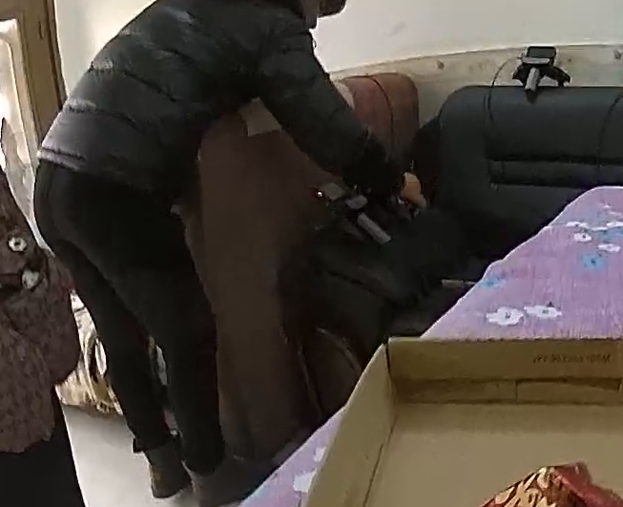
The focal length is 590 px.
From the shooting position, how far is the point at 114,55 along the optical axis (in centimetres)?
115.6

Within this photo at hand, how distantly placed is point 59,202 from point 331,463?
1068 mm

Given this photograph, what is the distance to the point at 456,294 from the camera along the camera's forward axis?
54.10 inches

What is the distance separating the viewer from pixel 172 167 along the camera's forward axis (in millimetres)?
1167

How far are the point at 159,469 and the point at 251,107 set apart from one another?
0.919 meters

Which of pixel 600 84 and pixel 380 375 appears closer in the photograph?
pixel 380 375

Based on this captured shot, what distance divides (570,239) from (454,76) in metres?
1.489

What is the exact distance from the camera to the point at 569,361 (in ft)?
0.921

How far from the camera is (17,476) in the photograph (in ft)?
2.031

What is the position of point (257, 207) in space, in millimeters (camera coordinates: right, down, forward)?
(-130, -110, 1385)

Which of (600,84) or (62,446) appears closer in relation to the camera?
(62,446)

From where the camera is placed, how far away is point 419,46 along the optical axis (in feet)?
6.373

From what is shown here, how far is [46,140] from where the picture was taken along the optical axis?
1169mm

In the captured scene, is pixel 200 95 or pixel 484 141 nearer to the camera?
pixel 200 95

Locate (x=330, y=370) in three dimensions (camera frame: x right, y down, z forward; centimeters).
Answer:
(4.7, 29.8, 147.8)

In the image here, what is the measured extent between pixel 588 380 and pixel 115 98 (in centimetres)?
106.2

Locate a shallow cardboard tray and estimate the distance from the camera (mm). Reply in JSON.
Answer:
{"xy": [335, 496], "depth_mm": 219}

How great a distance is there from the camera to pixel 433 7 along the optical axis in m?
1.876
